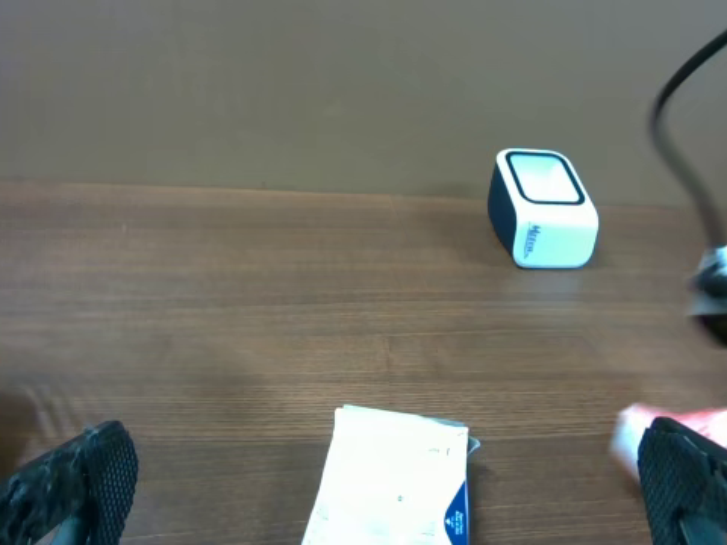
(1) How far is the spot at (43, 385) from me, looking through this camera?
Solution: It's about 13 inches away.
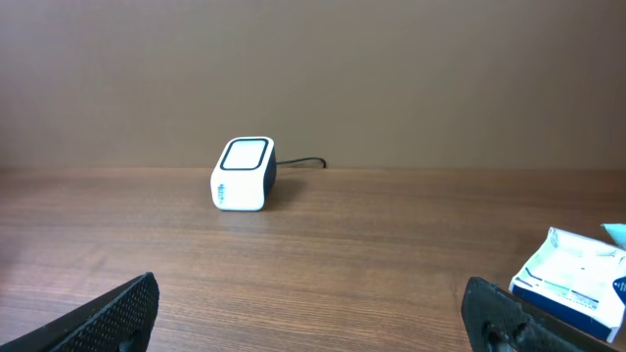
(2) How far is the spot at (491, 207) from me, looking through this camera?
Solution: It's about 18 inches away.
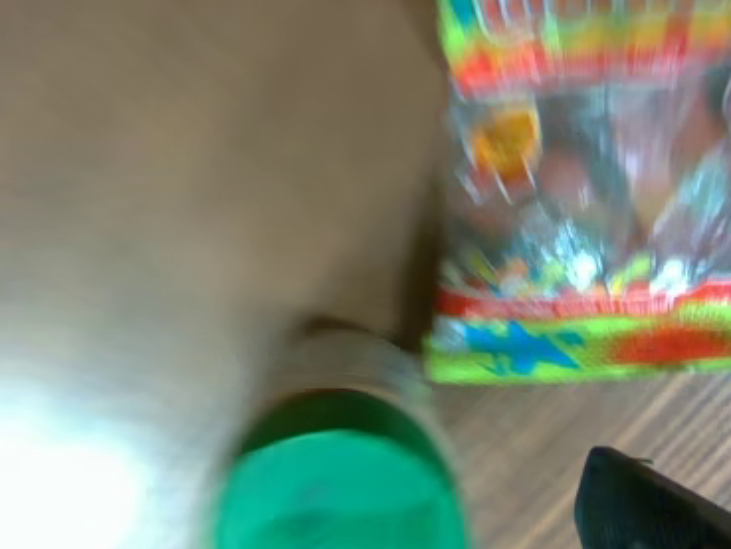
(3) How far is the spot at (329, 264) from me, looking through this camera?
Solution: It's about 9 inches away.
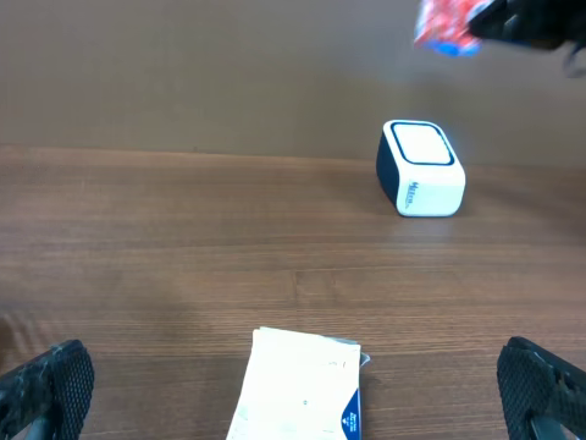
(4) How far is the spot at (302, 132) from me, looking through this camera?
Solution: It's about 24 inches away.
